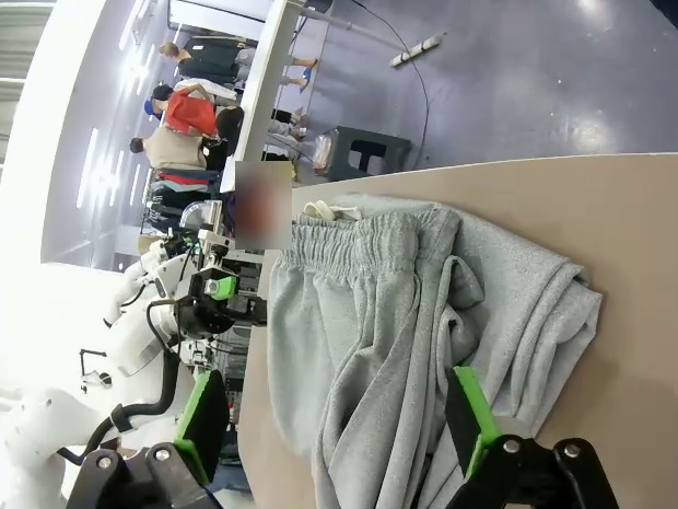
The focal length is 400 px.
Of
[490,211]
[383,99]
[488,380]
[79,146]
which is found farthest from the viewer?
[79,146]

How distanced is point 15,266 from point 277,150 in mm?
3121

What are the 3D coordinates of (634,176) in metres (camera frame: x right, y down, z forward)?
(0.139, -0.038, 0.147)

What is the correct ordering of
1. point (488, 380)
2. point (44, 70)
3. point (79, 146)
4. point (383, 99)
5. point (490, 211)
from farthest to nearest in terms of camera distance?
point (79, 146) > point (44, 70) > point (383, 99) > point (490, 211) > point (488, 380)

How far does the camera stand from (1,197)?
308.8cm

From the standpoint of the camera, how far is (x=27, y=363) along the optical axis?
327.3 cm

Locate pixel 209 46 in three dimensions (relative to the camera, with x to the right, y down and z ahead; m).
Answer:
(-1.407, -2.271, 3.757)

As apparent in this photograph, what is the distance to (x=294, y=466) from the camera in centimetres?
48.2

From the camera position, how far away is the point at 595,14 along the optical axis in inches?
38.66

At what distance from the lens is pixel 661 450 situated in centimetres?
10.9

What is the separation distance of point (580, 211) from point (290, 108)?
4.593 metres

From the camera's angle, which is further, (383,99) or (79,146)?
(79,146)

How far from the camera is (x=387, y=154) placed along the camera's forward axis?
2027 mm

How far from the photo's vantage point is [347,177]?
1965mm

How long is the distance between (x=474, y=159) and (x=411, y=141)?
21.77 inches

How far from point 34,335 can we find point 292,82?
402.7 cm

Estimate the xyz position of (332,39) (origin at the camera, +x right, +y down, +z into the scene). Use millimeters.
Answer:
(-64, -2218, 3694)

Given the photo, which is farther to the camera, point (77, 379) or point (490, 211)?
point (77, 379)

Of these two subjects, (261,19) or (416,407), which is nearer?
(416,407)

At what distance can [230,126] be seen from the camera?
1771 millimetres

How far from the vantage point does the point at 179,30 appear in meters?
5.407

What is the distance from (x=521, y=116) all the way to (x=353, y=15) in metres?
2.581

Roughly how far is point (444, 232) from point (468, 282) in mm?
36
